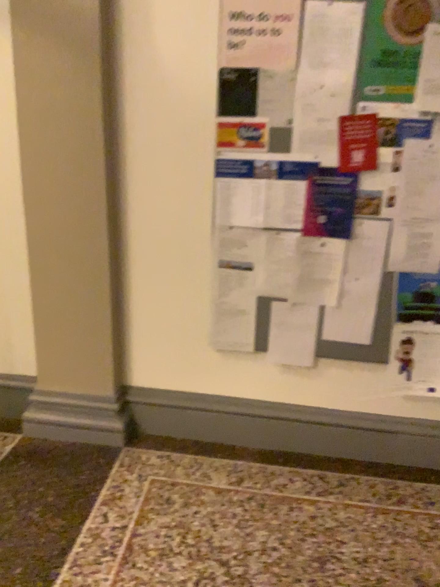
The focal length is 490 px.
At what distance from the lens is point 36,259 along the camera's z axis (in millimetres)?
2223

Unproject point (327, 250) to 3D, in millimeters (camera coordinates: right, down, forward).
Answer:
(451, -154, 2049)

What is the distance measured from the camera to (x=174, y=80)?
196 centimetres

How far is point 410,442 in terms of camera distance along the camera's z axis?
88.8 inches

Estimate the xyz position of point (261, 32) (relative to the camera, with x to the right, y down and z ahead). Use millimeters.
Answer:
(158, -955, 1849)

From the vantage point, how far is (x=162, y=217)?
2143mm

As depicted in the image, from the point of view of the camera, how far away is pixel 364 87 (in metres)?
1.84

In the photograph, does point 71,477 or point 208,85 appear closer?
point 208,85

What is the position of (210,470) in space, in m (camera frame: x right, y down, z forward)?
(-0.04, 0.81, 2.19)

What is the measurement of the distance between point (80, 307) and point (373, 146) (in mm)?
1410

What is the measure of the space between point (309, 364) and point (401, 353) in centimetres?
40

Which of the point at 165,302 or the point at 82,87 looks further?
the point at 165,302

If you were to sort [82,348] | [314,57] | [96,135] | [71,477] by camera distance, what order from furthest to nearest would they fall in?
1. [82,348]
2. [71,477]
3. [96,135]
4. [314,57]

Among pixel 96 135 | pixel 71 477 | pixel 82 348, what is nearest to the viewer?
pixel 96 135

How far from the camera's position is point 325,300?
83.0 inches

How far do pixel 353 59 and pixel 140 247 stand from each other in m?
1.14

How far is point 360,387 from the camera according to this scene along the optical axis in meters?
2.27

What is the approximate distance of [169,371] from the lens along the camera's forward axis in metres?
2.37

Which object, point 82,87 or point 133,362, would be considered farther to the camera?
point 133,362

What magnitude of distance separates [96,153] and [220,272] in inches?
28.1

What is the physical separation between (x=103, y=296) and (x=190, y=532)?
3.36 ft

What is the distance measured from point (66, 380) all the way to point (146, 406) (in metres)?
0.40

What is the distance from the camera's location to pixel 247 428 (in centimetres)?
237
